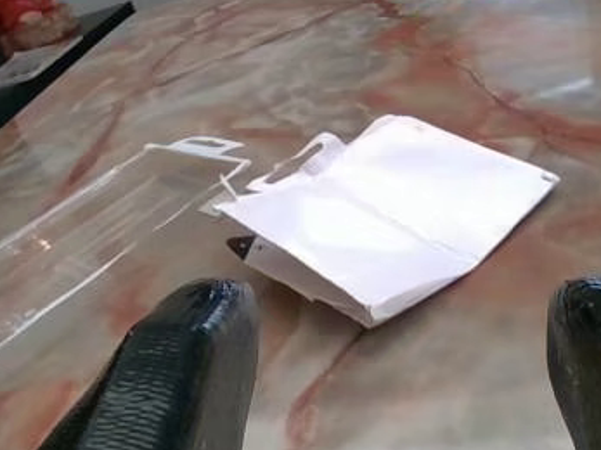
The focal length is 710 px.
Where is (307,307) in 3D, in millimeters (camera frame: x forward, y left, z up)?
(252, -3, -30)

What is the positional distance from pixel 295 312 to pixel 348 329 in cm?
2.7

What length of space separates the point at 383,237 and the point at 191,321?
0.17m

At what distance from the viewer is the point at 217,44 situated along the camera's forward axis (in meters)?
0.62

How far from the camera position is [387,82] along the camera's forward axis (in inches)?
16.24

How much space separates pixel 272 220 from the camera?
0.831 ft

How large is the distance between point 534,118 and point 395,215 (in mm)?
97

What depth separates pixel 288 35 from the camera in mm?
565

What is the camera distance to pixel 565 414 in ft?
0.34

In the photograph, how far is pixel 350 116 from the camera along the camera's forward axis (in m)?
0.38

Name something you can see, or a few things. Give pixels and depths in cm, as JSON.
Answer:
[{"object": "white paper", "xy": [399, 210], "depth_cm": 26.5}]

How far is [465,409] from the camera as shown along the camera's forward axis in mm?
189

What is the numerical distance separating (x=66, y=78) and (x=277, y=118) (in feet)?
1.18

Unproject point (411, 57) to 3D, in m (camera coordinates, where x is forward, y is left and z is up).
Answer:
(0.433, -0.069, 0.103)

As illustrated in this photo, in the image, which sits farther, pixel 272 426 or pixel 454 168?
pixel 454 168

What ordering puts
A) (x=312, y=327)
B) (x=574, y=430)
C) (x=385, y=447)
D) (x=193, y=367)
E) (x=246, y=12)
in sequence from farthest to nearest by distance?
(x=246, y=12), (x=312, y=327), (x=385, y=447), (x=574, y=430), (x=193, y=367)

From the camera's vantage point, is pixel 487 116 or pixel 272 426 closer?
pixel 272 426

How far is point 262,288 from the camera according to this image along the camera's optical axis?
0.891ft
